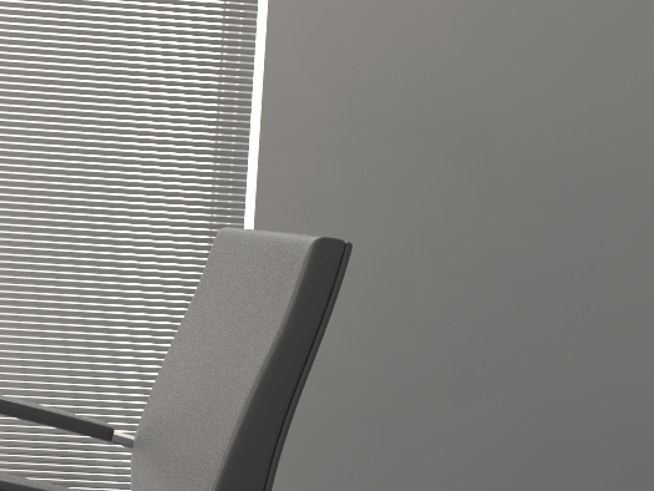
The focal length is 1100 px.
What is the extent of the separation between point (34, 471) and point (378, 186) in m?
1.21

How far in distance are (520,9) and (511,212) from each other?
21.6 inches

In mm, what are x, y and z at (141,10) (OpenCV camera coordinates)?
(-503, -637, 2971)

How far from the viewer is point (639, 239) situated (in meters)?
3.04

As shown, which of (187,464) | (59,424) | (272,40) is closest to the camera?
(187,464)

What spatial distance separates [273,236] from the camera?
1.45m

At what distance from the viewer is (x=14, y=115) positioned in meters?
2.94

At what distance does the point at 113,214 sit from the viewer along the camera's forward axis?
9.74 feet

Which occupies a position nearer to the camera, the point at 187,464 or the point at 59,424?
the point at 187,464

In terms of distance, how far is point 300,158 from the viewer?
295 centimetres

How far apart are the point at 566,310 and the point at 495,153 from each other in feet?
1.54

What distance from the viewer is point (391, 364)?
9.80ft

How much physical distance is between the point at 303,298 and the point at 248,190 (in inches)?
71.4

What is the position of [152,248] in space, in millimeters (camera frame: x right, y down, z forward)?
(-474, 8, 2988)

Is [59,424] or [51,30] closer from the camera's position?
[59,424]

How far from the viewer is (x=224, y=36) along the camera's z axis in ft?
9.80

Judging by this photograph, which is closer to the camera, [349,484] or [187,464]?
[187,464]

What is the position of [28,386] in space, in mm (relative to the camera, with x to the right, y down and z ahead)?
(-806, 381, 2959)

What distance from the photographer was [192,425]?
143 centimetres

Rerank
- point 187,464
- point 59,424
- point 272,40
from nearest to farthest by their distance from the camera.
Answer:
point 187,464
point 59,424
point 272,40

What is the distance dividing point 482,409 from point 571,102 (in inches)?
34.1

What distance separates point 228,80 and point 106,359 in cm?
83

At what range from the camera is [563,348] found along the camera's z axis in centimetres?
303
